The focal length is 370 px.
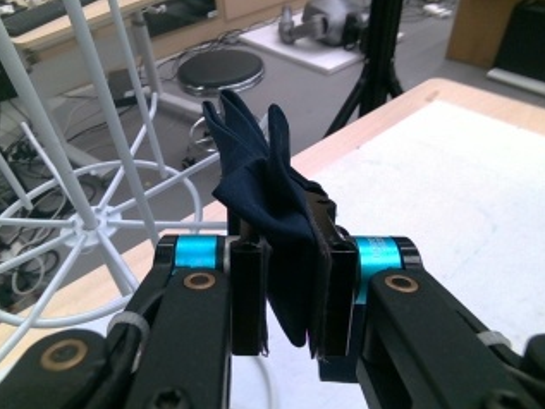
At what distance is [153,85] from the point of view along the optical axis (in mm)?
1887

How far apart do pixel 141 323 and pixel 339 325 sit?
44mm

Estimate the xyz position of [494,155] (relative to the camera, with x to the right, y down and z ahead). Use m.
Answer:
(0.291, -0.065, 0.514)

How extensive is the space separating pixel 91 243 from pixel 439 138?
0.516 m

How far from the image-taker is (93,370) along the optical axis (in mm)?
50

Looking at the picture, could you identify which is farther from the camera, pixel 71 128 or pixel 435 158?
pixel 71 128

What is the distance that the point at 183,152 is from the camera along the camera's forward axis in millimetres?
1665

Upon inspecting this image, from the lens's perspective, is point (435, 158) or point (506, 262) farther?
point (435, 158)

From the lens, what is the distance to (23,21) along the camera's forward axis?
110.1 centimetres

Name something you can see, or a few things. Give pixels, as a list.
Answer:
- navy bow tie (265, 224)

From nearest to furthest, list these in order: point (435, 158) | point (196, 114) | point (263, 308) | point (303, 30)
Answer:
point (263, 308) → point (435, 158) → point (196, 114) → point (303, 30)

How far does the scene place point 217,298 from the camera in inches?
2.61

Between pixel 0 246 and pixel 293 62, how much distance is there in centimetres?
182.7

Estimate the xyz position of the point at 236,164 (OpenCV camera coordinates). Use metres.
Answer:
(-0.013, -0.014, 0.126)

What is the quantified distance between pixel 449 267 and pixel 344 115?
1.175m

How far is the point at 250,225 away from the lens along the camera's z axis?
0.306ft

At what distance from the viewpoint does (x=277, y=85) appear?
209.9 cm

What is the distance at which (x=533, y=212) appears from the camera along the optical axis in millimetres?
437
